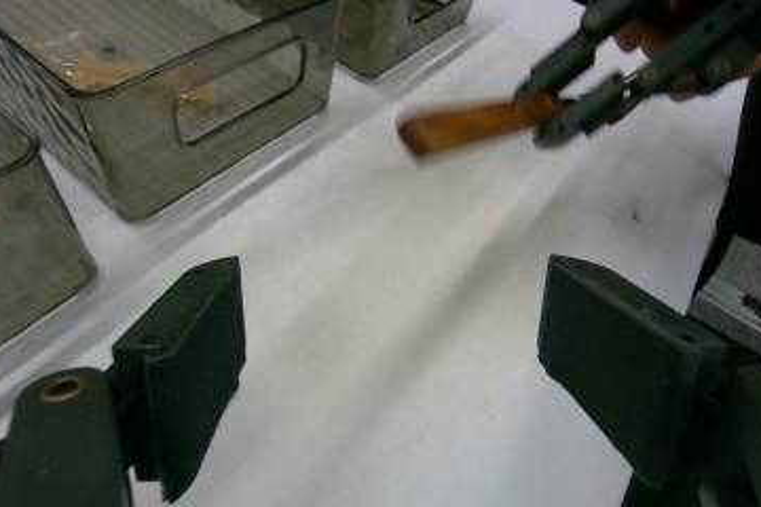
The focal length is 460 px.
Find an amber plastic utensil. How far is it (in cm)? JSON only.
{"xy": [440, 132], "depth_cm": 15.4}
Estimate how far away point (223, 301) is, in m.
0.086
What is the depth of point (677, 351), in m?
0.064
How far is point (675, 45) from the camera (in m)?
0.171
